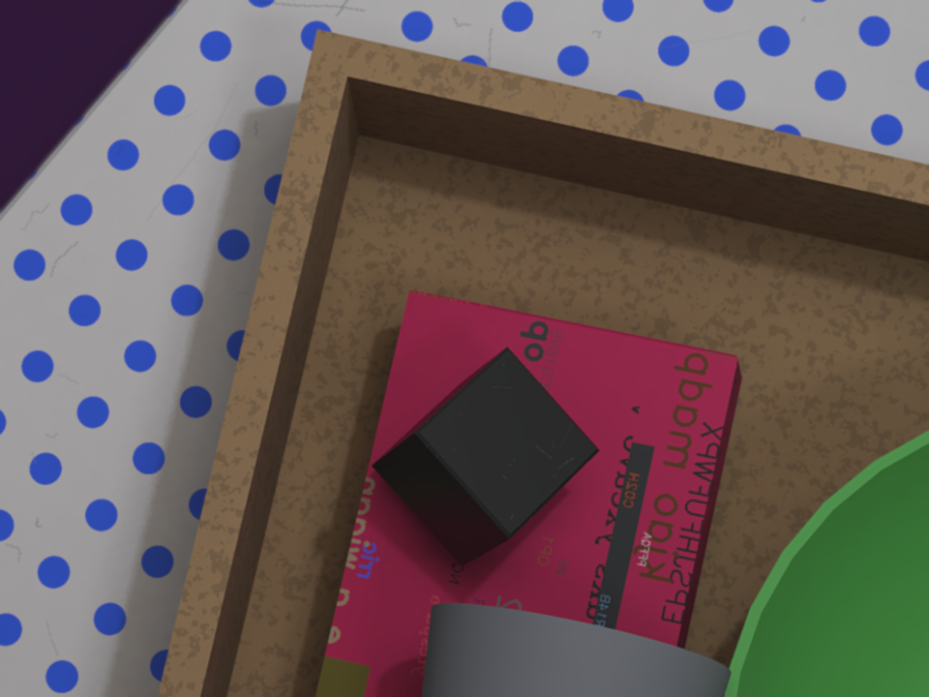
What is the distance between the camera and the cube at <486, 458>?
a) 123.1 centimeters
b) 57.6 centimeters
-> b)
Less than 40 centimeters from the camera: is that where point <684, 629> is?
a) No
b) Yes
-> a)
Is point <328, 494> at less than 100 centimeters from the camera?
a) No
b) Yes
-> b)
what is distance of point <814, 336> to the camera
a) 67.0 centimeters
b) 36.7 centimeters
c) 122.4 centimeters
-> a)
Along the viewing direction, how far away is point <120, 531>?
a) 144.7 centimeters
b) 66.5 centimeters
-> b)
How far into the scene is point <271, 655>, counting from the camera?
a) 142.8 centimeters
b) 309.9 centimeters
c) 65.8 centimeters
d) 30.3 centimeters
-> c)
